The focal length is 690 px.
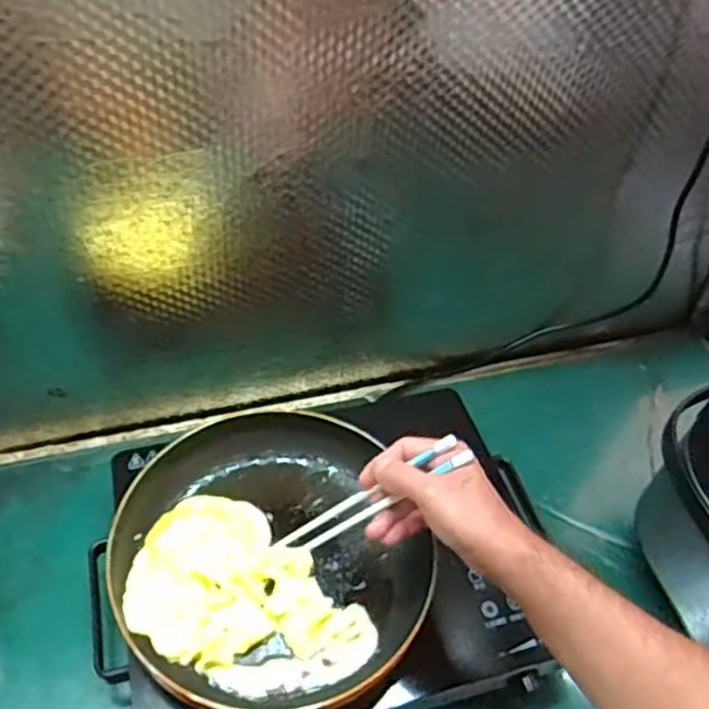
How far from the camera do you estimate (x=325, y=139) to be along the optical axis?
0.636 metres

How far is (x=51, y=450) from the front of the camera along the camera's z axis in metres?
0.811

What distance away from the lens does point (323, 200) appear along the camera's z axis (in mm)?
681

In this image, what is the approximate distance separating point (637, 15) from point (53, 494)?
767 millimetres

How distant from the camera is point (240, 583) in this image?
1.992 feet

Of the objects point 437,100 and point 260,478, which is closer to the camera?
point 437,100

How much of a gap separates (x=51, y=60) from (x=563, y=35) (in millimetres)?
443

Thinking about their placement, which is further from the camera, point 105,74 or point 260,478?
point 260,478

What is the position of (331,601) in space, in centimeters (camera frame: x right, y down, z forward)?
(-2.1, 22.1, 61.8)

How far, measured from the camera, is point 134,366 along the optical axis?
30.45 inches

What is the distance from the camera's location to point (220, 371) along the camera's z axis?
827 millimetres

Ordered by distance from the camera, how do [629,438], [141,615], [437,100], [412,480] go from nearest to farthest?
[412,480] → [141,615] → [437,100] → [629,438]

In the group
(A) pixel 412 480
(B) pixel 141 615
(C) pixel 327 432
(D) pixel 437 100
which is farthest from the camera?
(C) pixel 327 432

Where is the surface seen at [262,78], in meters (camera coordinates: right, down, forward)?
(-0.076, -0.228, 0.572)

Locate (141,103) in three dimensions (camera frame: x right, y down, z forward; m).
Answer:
(-0.172, -0.202, 0.556)

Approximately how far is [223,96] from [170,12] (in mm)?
78

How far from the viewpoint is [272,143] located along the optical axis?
0.622 metres

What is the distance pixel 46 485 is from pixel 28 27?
0.478 metres

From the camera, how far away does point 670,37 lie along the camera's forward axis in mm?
689

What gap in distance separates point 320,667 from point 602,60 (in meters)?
0.621

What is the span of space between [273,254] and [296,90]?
179 millimetres

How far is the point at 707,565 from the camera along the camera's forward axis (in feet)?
2.062

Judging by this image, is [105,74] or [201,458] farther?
[201,458]
